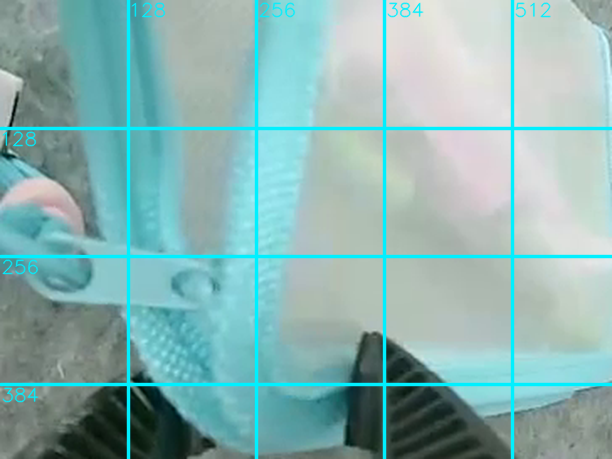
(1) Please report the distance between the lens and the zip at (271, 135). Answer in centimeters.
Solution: 12.5
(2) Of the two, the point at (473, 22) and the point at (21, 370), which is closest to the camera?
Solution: point at (21, 370)
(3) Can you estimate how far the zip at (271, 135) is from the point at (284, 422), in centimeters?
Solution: 4.8
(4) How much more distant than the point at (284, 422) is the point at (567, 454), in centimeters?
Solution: 14.6
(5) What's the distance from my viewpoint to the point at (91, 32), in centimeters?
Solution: 12.3
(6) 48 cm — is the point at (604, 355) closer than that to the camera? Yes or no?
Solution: yes
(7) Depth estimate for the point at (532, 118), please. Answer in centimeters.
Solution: 28.5
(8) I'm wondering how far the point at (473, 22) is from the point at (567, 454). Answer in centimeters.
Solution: 15.6
